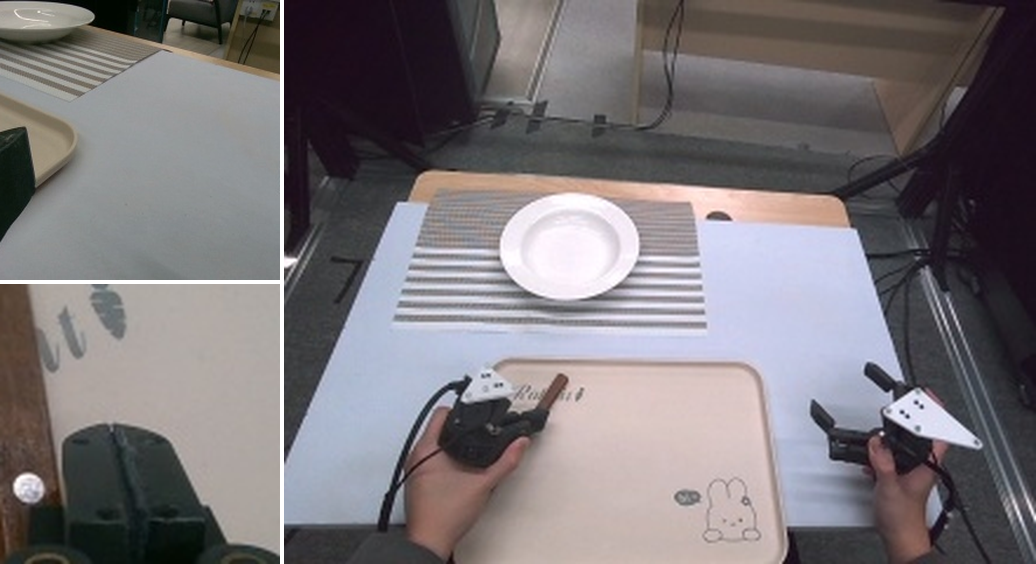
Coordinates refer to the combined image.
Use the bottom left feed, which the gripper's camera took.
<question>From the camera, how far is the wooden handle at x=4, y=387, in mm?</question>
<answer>113 mm</answer>
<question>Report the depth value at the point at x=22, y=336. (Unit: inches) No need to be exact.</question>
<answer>5 in</answer>
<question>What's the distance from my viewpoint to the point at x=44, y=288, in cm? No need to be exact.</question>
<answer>14 cm</answer>
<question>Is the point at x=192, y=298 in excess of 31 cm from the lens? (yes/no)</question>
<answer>No</answer>
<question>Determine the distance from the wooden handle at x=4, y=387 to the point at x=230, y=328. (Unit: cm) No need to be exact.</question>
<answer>7 cm</answer>
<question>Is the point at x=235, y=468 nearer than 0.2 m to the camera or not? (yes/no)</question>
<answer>Yes</answer>
